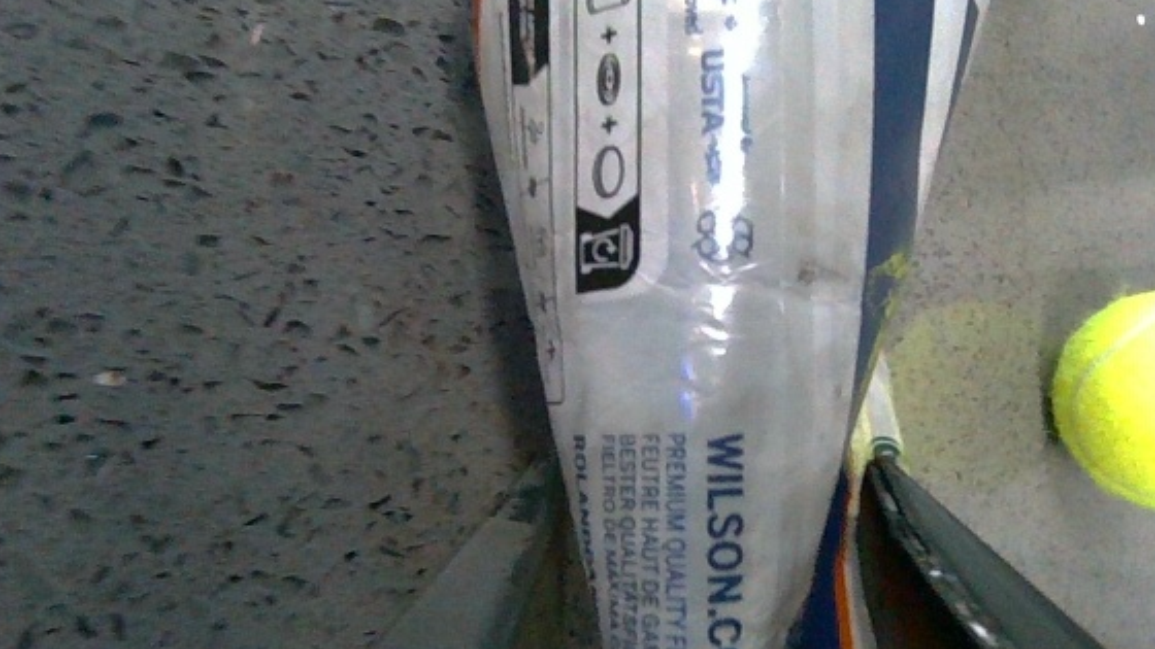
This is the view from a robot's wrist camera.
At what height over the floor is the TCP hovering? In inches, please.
1.4 in.
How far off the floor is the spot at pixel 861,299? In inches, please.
2.4 in.
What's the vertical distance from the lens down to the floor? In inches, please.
4.1 in.
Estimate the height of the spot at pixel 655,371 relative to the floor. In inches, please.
2.0 in.
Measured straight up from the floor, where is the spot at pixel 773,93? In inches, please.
2.4 in.
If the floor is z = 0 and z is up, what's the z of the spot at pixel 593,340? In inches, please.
1.7 in.
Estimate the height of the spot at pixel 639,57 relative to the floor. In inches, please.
2.0 in.
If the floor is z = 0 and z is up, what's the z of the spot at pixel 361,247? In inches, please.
0.0 in.
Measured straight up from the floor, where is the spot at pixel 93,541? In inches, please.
0.0 in.
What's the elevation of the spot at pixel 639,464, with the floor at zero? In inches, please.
1.8 in.
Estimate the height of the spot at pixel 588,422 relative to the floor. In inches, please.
1.7 in.
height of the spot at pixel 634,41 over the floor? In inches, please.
2.0 in.
